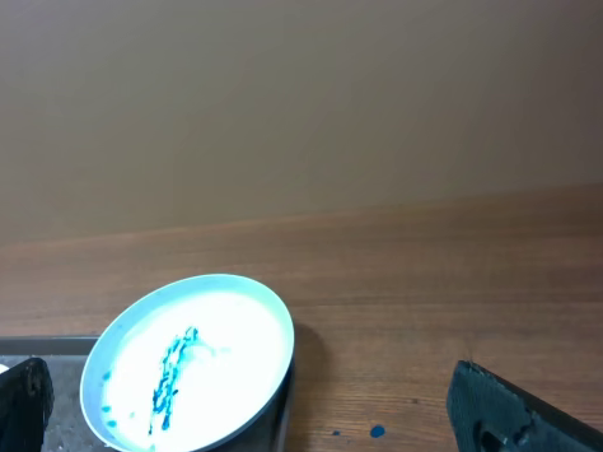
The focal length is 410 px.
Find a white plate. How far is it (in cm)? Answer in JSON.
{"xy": [213, 318], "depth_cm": 39.6}
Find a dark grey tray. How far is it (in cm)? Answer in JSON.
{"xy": [64, 350], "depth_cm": 42.8}
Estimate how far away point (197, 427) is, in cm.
31.3
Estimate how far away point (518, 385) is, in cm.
29.2
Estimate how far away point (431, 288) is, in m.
0.410
